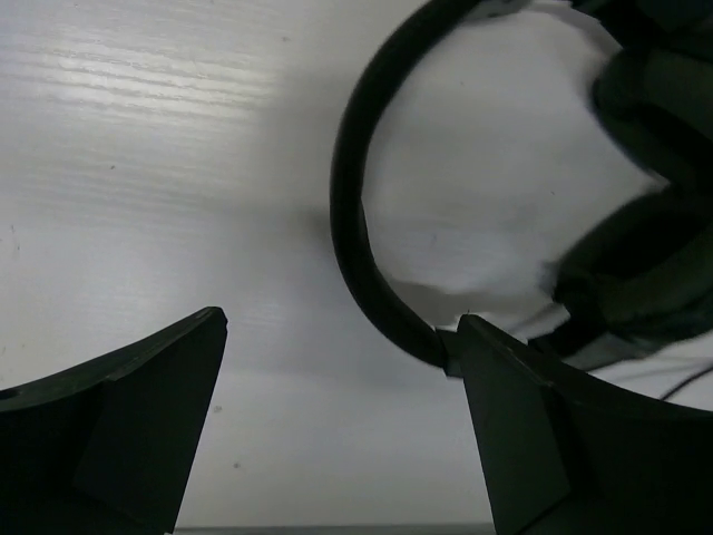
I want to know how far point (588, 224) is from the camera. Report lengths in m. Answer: 0.224
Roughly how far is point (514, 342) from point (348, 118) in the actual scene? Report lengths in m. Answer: 0.106
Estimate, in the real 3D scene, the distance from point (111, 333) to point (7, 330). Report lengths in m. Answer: 0.045
